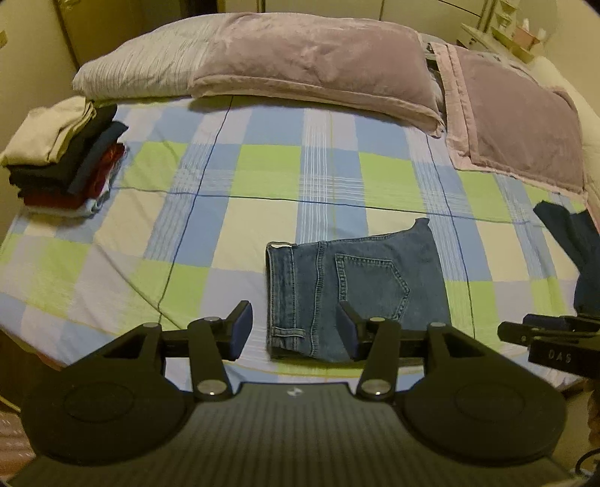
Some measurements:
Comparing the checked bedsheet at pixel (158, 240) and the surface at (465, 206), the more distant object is the surface at (465, 206).
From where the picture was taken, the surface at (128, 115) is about 0.706 m away.
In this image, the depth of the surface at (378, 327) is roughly 0.098 m.
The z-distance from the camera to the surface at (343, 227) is 0.544 m.
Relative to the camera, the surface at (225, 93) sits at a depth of 0.680 m.
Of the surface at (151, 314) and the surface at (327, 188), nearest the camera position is the surface at (151, 314).
